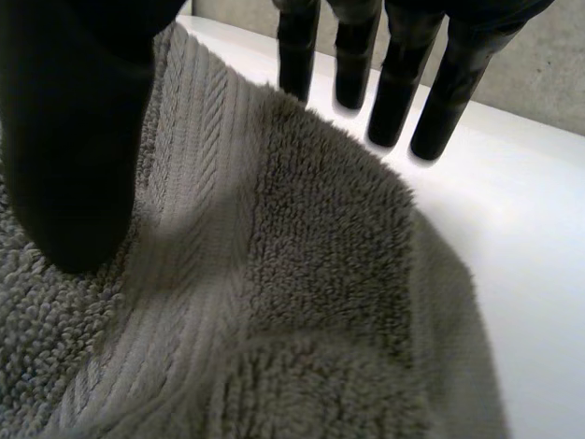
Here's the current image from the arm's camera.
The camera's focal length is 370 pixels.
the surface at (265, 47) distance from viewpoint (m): 0.590
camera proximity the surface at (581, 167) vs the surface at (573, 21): surface at (581, 167)
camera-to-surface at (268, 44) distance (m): 0.611
